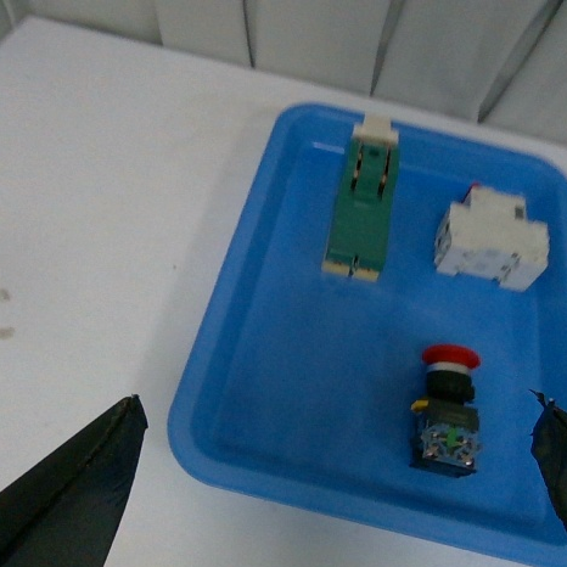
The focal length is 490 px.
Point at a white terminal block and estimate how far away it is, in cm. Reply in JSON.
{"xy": [492, 237], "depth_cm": 35.8}
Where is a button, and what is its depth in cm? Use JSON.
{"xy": [448, 408], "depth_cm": 29.0}
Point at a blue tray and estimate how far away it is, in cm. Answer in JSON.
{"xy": [267, 402], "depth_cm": 31.7}
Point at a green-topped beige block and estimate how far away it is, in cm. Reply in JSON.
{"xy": [365, 200], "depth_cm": 37.2}
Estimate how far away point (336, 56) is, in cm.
44.4
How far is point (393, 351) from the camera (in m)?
0.344
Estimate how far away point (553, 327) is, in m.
0.350
